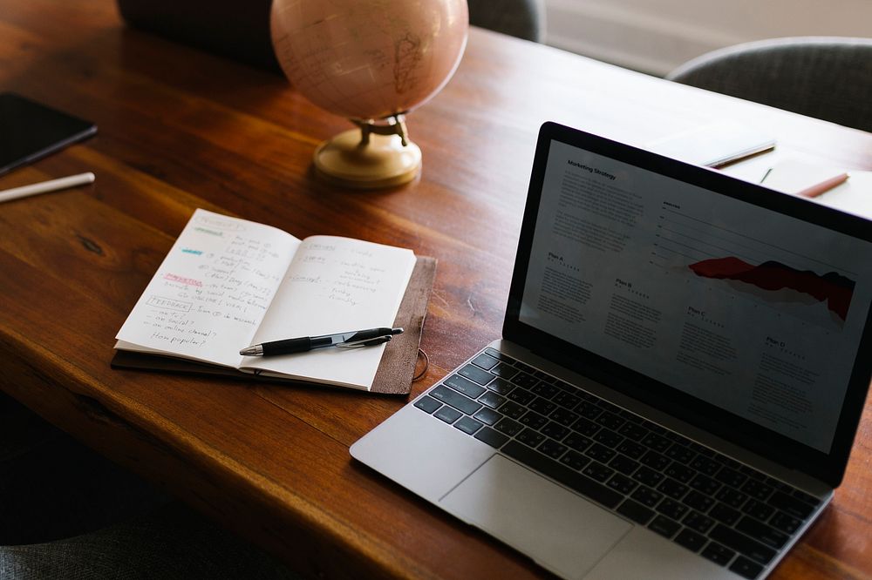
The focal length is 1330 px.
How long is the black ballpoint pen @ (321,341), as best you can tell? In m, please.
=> 0.131
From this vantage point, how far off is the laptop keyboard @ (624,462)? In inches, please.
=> 37.6
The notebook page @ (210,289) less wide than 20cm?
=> yes
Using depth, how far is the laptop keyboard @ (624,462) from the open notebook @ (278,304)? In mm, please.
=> 332
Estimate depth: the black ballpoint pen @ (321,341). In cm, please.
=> 106.4
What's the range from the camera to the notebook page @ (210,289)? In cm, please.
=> 113.2
